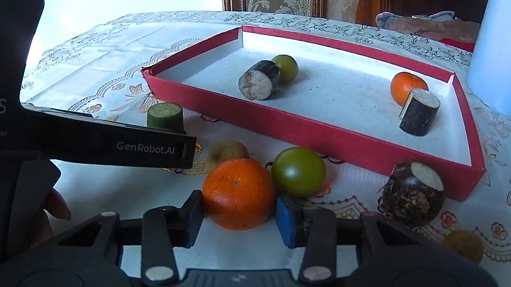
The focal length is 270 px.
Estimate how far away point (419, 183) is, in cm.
12.4
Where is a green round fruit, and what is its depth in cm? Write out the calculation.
Pixel: (297, 170)
Edge pixels: (273, 162), (323, 181)
Apparent size = √((323 − 273)² + (181 − 162)²) = 53 px
Physical size ≈ 3.3 cm
Distance from the camera = focal length × physical size / apparent size = 270 × 3.3 / 53 = 16.8 cm
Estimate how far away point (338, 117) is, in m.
0.238
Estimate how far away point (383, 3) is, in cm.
93.4
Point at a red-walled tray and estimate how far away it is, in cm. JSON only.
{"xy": [337, 109], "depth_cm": 24.8}
